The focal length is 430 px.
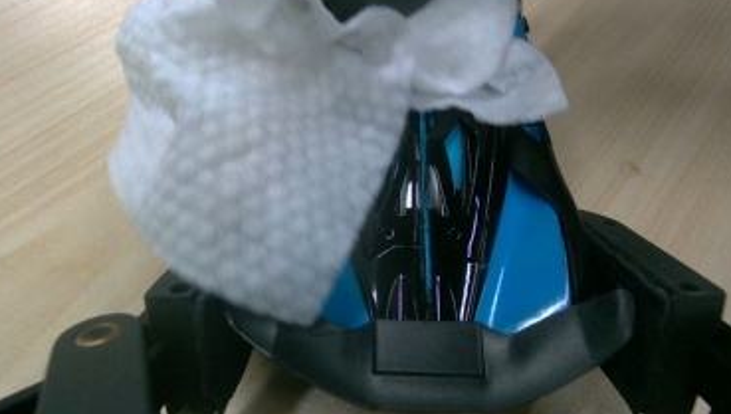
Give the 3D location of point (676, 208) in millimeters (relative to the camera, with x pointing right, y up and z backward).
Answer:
(86, -1, -117)

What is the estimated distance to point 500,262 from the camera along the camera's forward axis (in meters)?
0.07

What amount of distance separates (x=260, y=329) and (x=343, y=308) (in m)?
0.02

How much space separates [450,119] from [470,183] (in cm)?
1.4

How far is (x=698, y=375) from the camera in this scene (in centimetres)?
6.0

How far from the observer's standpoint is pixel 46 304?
104 millimetres

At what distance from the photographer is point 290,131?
0.08m

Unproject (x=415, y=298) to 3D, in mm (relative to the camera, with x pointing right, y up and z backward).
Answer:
(8, -15, -71)

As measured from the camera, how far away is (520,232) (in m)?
0.07

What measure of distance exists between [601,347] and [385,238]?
0.04 meters

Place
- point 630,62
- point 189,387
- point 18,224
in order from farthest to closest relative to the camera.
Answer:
point 630,62 → point 18,224 → point 189,387

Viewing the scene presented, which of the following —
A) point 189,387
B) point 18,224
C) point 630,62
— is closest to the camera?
point 189,387

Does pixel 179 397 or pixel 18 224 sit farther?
pixel 18 224

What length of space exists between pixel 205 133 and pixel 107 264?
0.195 ft

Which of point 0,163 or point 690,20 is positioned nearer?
point 0,163

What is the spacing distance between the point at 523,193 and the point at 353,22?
0.144ft

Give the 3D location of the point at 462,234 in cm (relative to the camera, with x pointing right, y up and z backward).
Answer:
(1.7, -0.5, -7.5)

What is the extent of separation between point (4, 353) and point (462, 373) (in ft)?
0.34

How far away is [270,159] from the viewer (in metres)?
0.07

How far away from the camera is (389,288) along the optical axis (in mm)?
73

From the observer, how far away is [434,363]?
66 mm

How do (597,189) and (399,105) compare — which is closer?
(399,105)

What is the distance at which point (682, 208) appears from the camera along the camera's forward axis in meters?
0.12
